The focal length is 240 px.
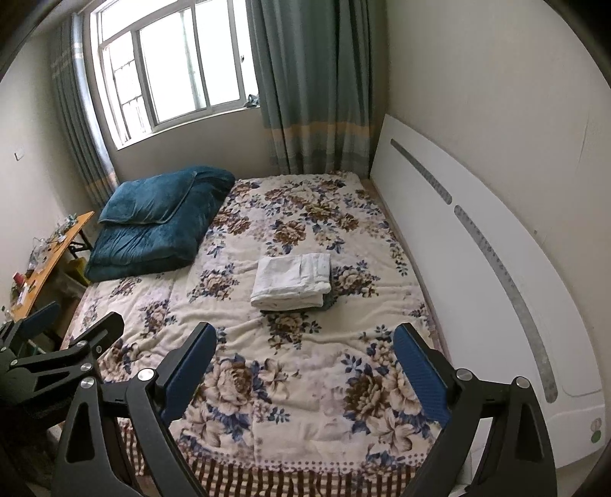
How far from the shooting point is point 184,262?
1.01 metres

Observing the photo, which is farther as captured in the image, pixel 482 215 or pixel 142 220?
pixel 142 220

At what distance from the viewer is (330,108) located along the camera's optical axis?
1321mm

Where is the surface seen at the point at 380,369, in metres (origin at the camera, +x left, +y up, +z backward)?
(-0.239, -0.343, -0.649)

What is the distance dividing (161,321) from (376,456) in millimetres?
903

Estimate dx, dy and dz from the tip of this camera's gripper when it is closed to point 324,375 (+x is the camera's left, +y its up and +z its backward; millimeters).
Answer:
(-61, -315, -524)

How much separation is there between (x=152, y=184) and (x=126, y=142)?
107.0cm

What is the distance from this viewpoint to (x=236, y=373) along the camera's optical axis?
0.67m

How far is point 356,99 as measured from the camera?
48.62 inches

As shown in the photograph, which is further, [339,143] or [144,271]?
[339,143]

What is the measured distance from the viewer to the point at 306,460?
467 millimetres

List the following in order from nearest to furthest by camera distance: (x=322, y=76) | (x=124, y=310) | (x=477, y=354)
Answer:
(x=477, y=354) → (x=124, y=310) → (x=322, y=76)

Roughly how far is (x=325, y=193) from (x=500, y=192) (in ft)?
3.22

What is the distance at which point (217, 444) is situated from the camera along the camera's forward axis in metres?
0.49

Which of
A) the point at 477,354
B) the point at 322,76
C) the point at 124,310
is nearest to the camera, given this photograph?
the point at 477,354

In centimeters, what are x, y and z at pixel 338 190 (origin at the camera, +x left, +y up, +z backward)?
(-20.6, 40.5, -136.6)

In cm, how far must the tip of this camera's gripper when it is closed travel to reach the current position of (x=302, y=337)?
66.6

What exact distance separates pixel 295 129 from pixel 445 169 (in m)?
1.07

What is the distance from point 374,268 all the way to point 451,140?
24.90 inches

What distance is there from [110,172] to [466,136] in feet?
8.33

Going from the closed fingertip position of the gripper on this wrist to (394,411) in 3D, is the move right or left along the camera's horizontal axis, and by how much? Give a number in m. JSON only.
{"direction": "right", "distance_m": 0.262}

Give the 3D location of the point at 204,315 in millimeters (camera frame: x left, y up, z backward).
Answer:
(382, -216, -834)

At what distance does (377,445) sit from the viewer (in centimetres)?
47.8

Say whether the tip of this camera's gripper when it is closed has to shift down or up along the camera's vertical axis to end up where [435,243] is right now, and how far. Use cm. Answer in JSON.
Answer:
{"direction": "up", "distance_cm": 9.6}

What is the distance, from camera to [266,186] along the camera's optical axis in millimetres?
1449

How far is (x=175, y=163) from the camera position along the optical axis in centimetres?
163.9

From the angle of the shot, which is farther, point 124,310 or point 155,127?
point 155,127
